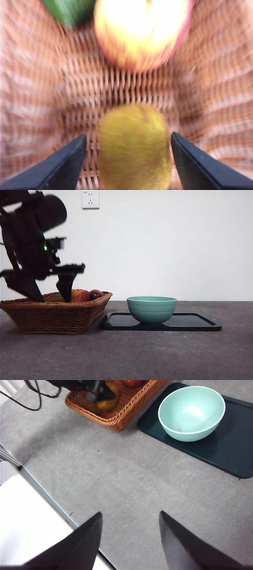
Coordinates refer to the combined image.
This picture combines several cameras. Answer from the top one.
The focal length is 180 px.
1. Depth to the apple at (x=142, y=32), please. Measure in cm.
11.7 cm.
2. How far left or right of the fingertips is the yellowish fruit at (x=134, y=147), in cm?
0.2 cm right or so.
3. how far left-right is the apple at (x=142, y=32) relative to the hand
Measure in cm.
Estimate: 0.7 cm right.
4. What's the distance to the yellowish fruit at (x=134, y=147) from the camera position, in cm?
Maybe 11.7 cm.
